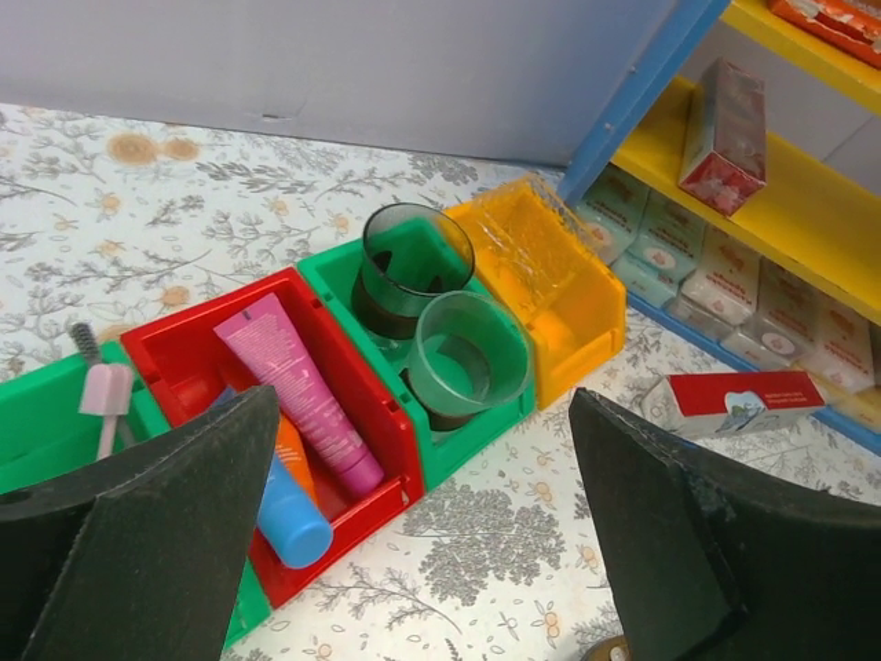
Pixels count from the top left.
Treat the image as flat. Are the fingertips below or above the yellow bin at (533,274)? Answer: Below.
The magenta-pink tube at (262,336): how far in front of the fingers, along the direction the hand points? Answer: 14.6 centimeters.
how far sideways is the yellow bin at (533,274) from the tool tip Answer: Right: 8.1 centimeters.
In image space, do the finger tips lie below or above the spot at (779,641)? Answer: Above.
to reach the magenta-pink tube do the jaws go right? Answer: No.
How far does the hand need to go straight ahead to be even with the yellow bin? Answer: 22.5 centimeters.
